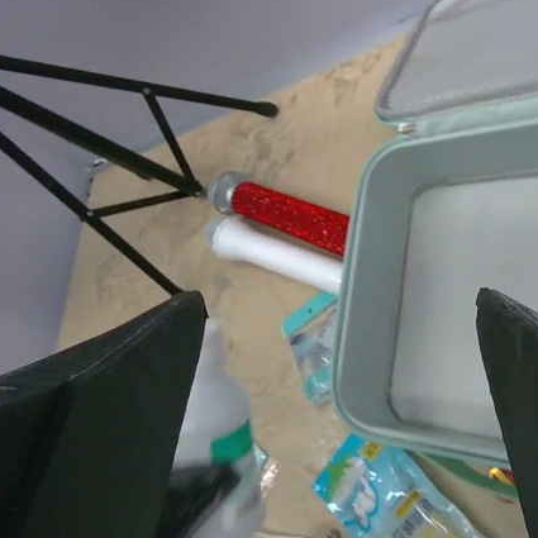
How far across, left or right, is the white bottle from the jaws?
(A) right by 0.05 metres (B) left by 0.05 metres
B
